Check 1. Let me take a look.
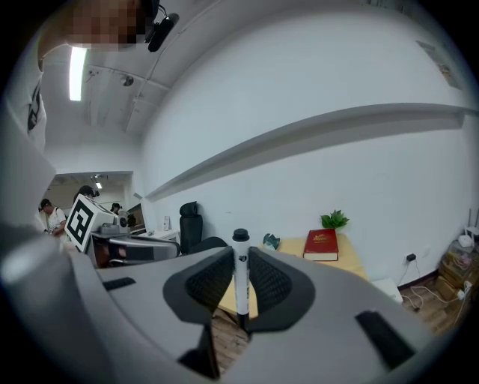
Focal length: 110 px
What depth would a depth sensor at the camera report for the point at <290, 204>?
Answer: 0.785 m.
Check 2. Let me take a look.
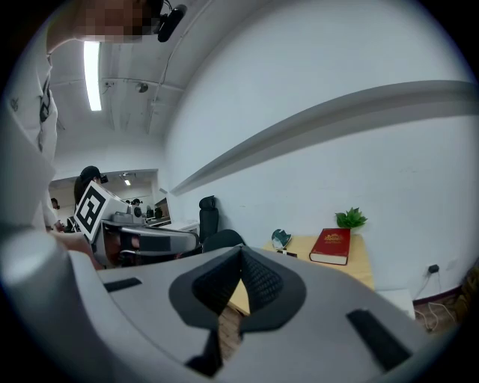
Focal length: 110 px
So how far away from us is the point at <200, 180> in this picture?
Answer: 1.656 m.
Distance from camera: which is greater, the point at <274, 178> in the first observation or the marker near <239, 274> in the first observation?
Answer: The point at <274, 178> in the first observation.
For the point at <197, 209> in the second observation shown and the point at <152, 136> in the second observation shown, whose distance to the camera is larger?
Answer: The point at <152, 136> in the second observation shown.
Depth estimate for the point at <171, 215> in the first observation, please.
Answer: 1.756 m.
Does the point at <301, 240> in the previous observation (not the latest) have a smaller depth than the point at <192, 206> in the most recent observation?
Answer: Yes.
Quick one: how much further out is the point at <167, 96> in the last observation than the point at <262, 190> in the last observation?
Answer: 0.550 m.
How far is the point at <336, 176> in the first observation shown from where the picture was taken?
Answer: 0.612 m.
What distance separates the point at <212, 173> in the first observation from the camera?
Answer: 1.146 m.
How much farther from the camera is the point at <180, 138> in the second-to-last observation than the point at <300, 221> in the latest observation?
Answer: 0.428 m.
